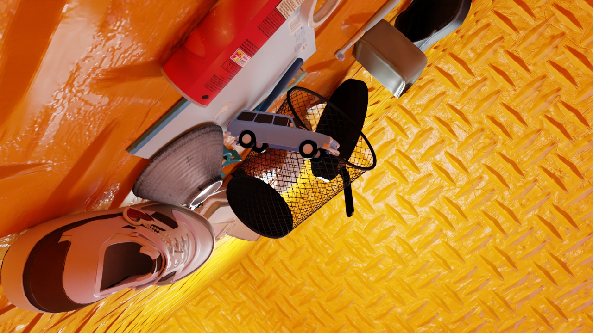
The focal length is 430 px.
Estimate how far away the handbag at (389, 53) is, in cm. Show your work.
Edge pixels: (364, 33), (415, 81)
Physical size across the line of sight ≈ 12.8 cm
Apparent size = √((415 - 364)² + (81 - 33)²) = 70 px
Distance = focal length · physical size / apparent size = 430 · 12.8 / 70 = 78.6 cm
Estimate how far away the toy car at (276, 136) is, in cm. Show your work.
Edge pixels: (226, 131), (339, 144)
Physical size across the line of sight ≈ 15.0 cm
Apparent size = √((339 - 226)² + (144 - 131)²) = 114 px
Distance = focal length · physical size / apparent size = 430 · 15.0 / 114 = 56.6 cm
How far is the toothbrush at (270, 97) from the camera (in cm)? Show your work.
Edge pixels: (298, 57), (243, 147)
Physical size across the line of sight ≈ 14.9 cm
Apparent size = √((298 - 243)² + (147 - 57)²) = 105 px
Distance = focal length · physical size / apparent size = 430 · 14.9 / 105 = 61.0 cm
